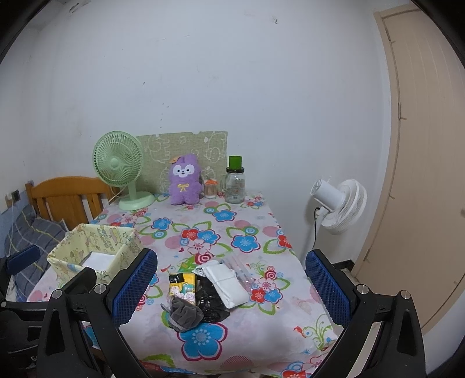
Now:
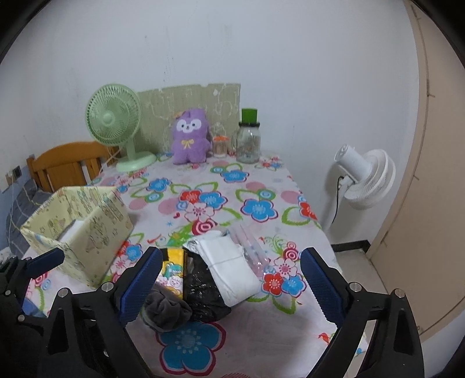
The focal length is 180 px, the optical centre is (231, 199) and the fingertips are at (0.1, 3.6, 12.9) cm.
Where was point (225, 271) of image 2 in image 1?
[225, 286]
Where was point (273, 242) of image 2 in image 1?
[257, 266]
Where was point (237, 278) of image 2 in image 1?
[233, 290]
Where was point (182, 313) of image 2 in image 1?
[198, 314]
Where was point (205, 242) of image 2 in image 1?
[209, 268]
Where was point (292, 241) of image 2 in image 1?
[272, 265]
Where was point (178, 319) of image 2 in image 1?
[194, 319]
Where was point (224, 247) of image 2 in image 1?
[222, 271]
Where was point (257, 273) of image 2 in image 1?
[246, 288]
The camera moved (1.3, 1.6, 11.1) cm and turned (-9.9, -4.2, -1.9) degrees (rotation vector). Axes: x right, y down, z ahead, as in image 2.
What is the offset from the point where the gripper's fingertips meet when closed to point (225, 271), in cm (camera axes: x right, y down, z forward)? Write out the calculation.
Match in image 1: (225, 286)
Lens distortion: too large to triangulate
Estimated depth ≈ 19.1 cm
Right of the camera ≈ -0.6 cm
Down from the camera ≈ 8.1 cm
From the fingertips = (right, down, depth) - fingertips = (-0.6, 8.1, 19.1) - (0.1, 3.6, 12.9) = (-0.7, 4.5, 6.2) cm
If I closed now, would that point be between the fingertips? no
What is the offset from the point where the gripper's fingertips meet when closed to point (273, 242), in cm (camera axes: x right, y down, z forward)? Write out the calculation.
Match in image 1: (257, 266)
Lens distortion: small
Without the rotation = (257, 266) rotated by (9.9, 4.2, 1.9) degrees = (267, 234)
Shift in y = 234 - 242 = -8 px, too small to triangulate
Estimated depth ≈ 30.2 cm
Right of the camera ≈ 7.5 cm
Down from the camera ≈ 7.5 cm
From the fingertips = (right, down, depth) - fingertips = (7.5, 7.5, 30.2) - (0.1, 3.6, 12.9) = (7.4, 3.9, 17.3) cm
If I closed now, would that point be between the fingertips? no
